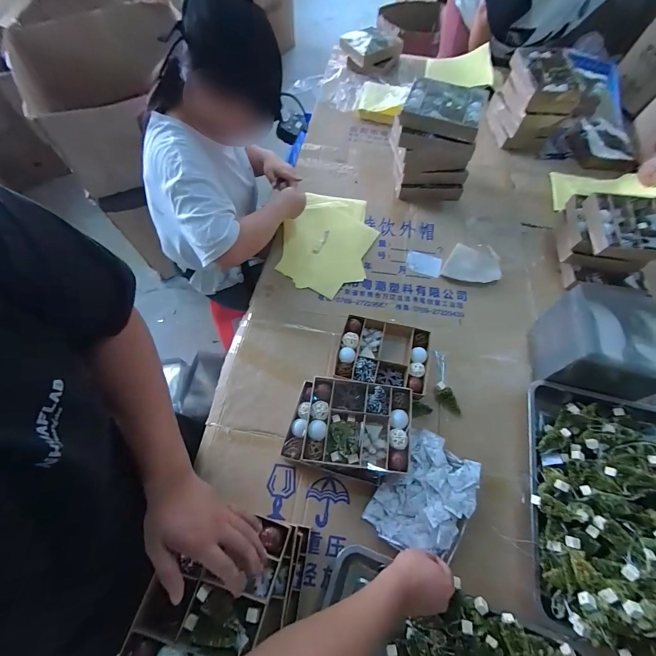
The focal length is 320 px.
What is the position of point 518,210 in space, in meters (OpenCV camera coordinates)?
(0.623, -0.381, 1.014)

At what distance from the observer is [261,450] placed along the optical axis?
0.680 m

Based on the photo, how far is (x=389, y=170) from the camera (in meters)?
1.051

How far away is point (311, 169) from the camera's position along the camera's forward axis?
108.3 cm

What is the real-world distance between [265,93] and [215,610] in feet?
3.037

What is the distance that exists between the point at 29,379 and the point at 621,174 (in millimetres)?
1549

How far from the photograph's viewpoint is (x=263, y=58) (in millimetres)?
634

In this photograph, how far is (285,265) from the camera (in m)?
0.901

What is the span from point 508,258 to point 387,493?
0.729m

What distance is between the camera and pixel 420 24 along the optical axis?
1781 millimetres

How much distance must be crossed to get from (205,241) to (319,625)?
67.5 cm

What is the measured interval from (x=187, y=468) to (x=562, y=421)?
727 mm

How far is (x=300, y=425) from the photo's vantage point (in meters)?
0.662

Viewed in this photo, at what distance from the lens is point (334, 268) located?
0.890 metres

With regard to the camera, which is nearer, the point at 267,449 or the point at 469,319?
the point at 267,449

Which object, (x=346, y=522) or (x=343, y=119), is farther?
(x=343, y=119)

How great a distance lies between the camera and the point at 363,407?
25.41 inches

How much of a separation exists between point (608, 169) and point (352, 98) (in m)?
0.959

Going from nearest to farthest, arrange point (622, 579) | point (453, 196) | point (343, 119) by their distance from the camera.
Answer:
point (622, 579) → point (453, 196) → point (343, 119)

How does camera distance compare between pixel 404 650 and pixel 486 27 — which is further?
pixel 486 27

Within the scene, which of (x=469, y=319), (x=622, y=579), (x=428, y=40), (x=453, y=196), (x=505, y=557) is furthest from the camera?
(x=428, y=40)

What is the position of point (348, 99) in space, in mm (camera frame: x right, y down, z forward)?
(83, -899, 1257)

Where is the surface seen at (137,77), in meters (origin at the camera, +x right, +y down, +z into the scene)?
(-0.771, -1.021, 1.331)
